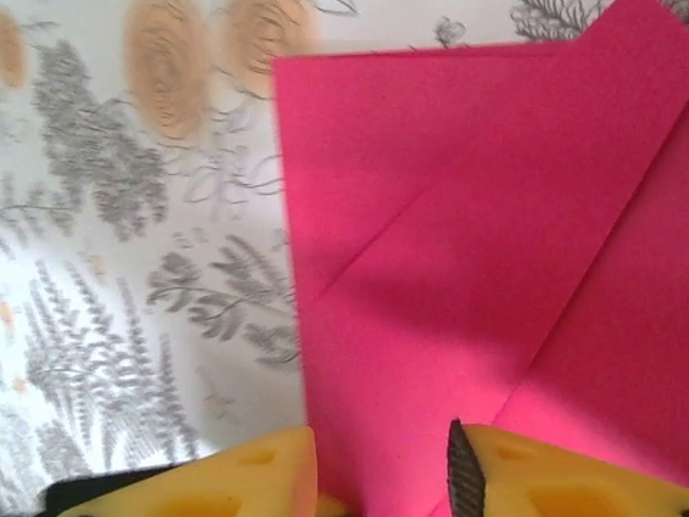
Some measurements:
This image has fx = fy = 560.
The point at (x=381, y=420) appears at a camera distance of 5.1 inches.
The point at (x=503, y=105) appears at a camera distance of 3.6 inches.
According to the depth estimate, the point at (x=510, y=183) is 3.7 inches from the camera.
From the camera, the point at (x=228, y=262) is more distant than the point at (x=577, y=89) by 2.9 inches.
